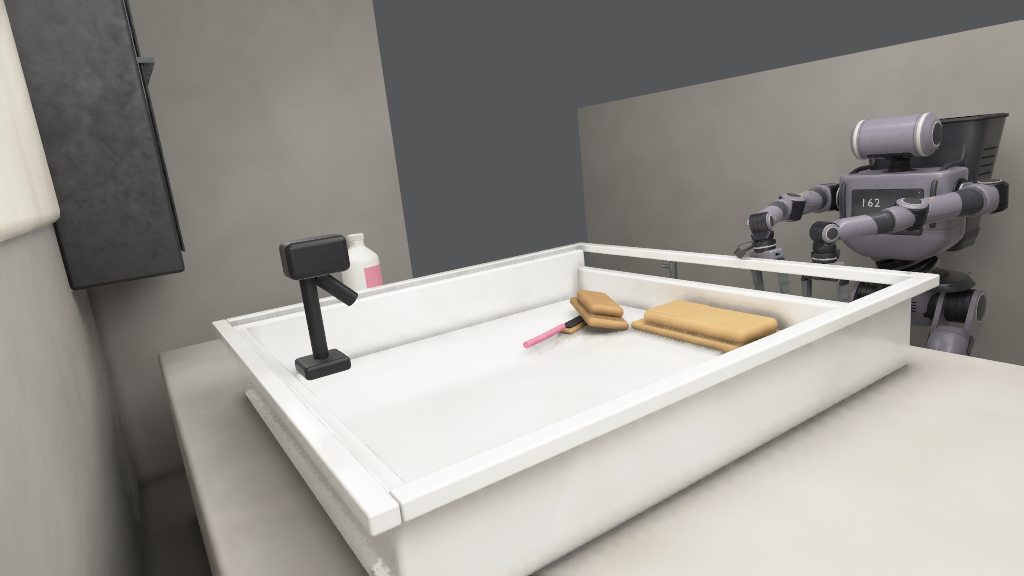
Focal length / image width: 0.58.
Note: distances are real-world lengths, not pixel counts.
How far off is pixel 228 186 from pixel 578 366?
2.138 m

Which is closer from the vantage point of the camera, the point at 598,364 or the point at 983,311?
the point at 598,364

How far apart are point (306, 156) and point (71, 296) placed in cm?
138.2

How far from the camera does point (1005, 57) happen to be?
2.122m

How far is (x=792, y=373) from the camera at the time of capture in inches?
47.71

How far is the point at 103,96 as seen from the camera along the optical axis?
6.569 feet

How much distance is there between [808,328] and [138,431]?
295.5 cm

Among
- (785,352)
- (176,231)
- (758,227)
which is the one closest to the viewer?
(785,352)

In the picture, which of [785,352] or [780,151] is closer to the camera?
[785,352]

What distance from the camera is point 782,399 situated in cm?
120.3

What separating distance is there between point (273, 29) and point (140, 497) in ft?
7.562

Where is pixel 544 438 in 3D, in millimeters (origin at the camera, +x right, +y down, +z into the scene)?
(45, 208, 832)

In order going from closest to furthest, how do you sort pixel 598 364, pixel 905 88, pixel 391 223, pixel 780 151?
pixel 598 364 → pixel 905 88 → pixel 780 151 → pixel 391 223

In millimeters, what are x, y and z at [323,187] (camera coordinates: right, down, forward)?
(-1001, -534, 3188)

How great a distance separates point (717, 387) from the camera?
108.3 centimetres

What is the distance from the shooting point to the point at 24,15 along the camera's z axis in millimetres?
1869

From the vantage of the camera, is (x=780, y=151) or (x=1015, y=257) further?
(x=780, y=151)

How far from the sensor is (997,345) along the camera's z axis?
2321 mm

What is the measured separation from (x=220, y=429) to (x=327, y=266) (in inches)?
25.21

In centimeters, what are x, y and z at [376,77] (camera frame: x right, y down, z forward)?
(-73.9, -114.8, 327.3)

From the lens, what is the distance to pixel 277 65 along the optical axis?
2.993 m

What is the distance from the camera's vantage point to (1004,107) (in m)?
2.153

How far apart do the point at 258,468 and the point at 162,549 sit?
1408 mm
